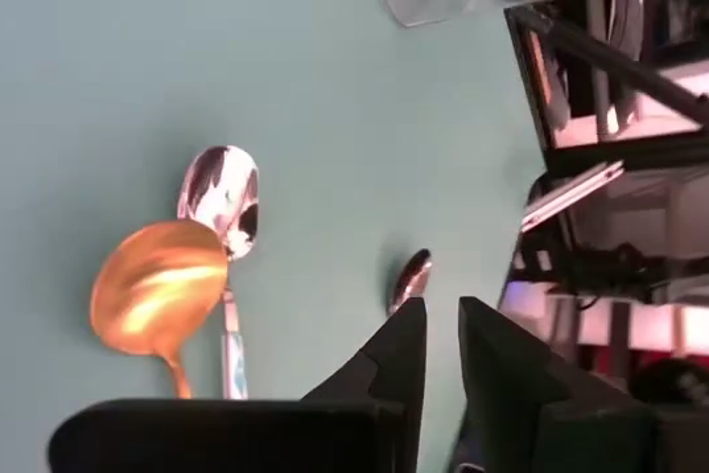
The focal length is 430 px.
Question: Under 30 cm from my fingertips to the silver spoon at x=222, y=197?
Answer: yes

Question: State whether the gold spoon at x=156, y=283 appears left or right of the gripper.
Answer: left

